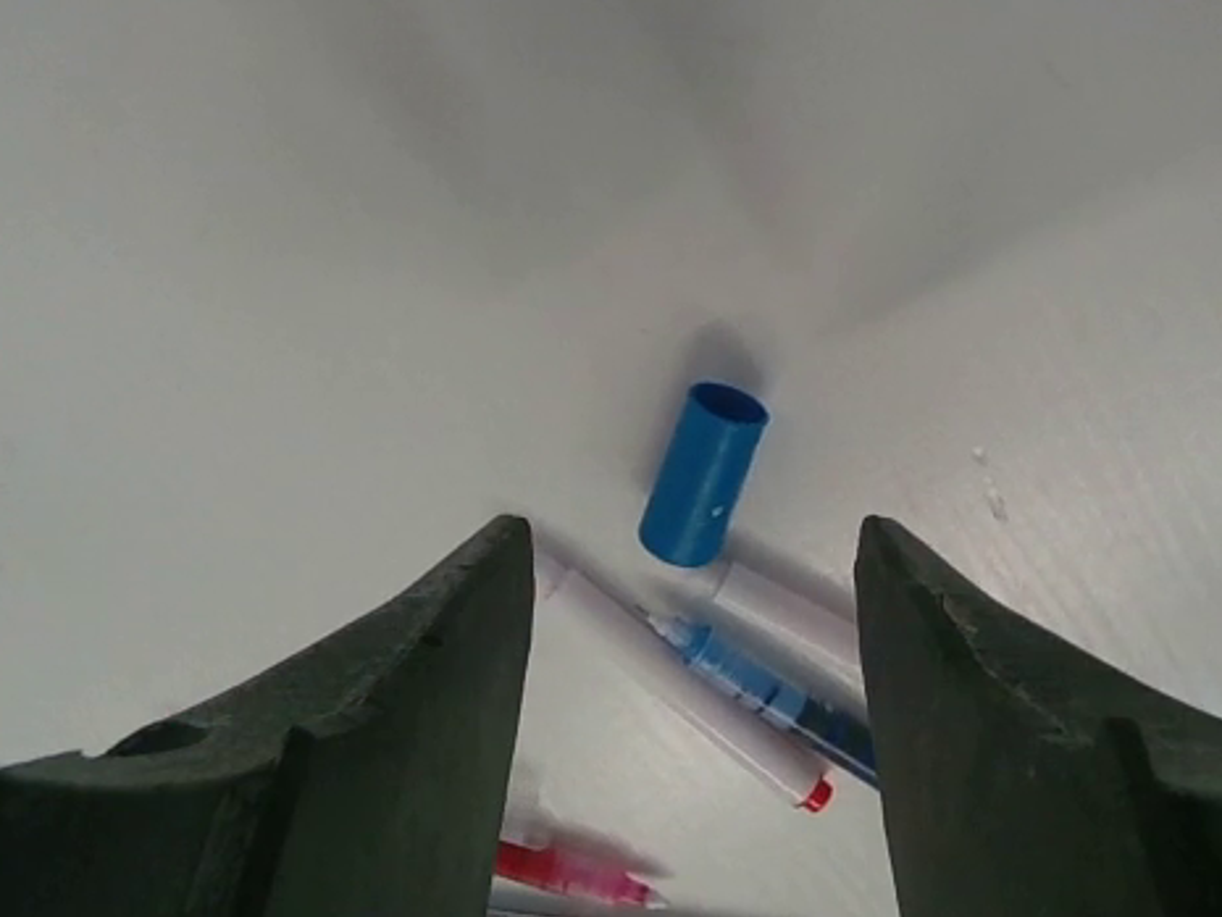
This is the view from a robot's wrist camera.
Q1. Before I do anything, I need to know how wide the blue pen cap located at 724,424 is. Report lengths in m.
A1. 0.014m.

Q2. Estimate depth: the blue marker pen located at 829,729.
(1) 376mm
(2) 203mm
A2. (2)

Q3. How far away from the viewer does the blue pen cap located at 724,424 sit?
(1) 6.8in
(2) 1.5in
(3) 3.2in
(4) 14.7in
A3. (1)

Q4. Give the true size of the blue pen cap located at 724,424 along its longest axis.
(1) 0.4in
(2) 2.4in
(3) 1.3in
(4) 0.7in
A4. (3)

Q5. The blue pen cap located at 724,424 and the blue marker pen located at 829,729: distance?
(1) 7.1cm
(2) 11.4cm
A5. (1)

